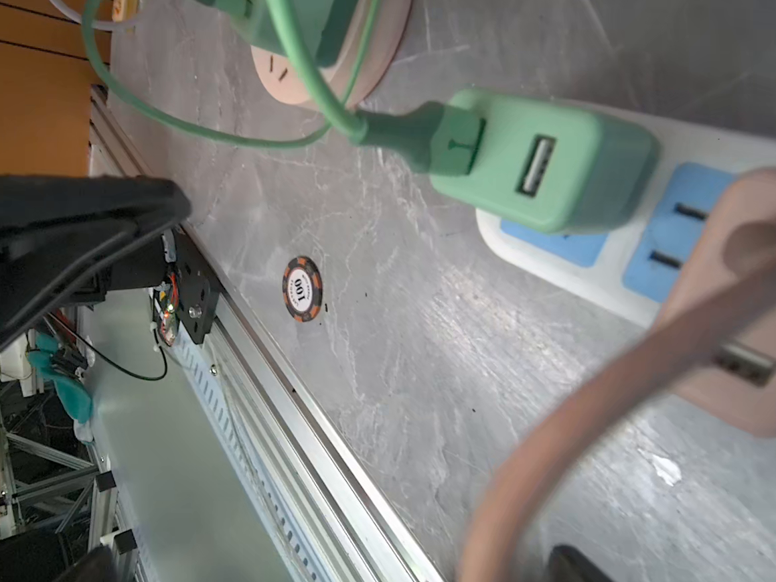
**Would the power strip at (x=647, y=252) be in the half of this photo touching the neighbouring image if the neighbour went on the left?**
no

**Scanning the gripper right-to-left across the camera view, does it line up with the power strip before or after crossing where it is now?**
before

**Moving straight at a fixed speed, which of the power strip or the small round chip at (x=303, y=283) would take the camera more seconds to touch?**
the small round chip

